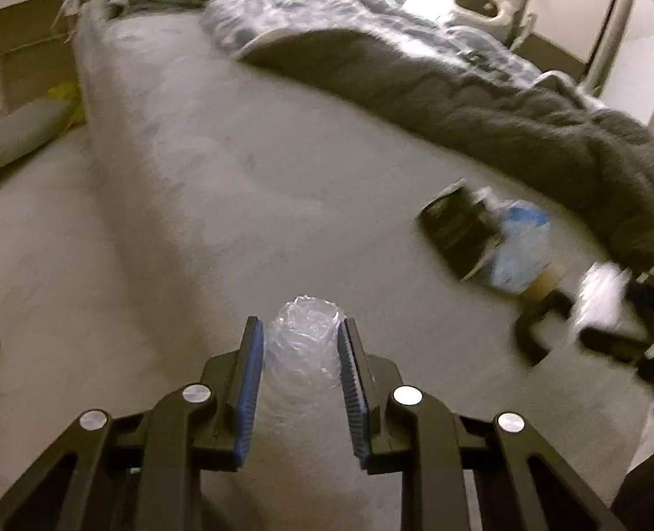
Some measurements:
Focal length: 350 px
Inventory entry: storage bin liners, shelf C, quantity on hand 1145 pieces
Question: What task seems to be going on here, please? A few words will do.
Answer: Picking up litter from a bed

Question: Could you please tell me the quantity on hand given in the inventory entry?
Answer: 1145 pieces

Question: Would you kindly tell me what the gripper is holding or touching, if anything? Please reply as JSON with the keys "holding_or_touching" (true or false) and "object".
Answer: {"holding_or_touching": true, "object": "crumpled clear plastic"}

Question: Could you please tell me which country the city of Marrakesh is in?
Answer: Marrakesh is in Morocco.

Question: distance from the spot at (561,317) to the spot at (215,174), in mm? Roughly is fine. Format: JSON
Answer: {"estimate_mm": 364}

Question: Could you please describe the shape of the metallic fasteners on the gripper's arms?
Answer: They look round, like small flat discs.

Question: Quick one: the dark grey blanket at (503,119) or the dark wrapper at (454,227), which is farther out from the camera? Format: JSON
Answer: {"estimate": "dark grey blanket"}

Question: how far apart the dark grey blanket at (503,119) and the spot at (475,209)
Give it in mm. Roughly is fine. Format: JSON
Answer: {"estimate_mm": 244}

